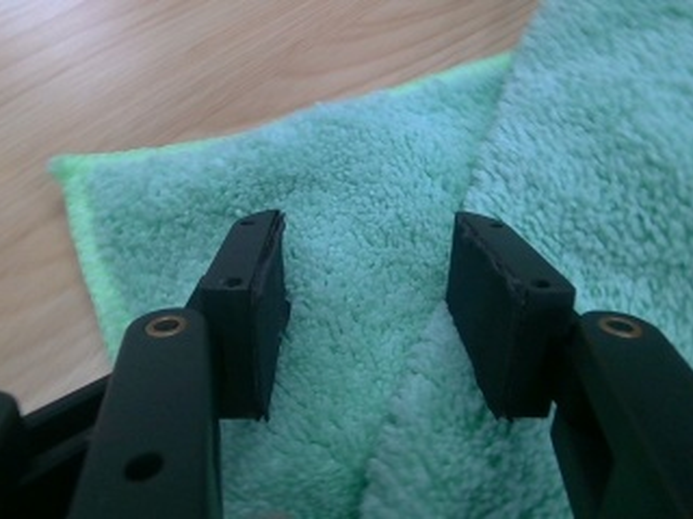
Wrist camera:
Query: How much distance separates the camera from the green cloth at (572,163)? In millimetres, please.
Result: Approximately 121 mm.
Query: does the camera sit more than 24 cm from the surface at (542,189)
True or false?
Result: False.
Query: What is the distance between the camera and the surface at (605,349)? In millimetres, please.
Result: Approximately 67 mm.
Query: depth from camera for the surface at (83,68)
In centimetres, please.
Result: Approximately 12.8 cm.
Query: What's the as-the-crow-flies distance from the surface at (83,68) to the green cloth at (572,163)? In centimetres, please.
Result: Approximately 13.4 cm.
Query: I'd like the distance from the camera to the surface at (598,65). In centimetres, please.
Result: Approximately 13.2 cm.
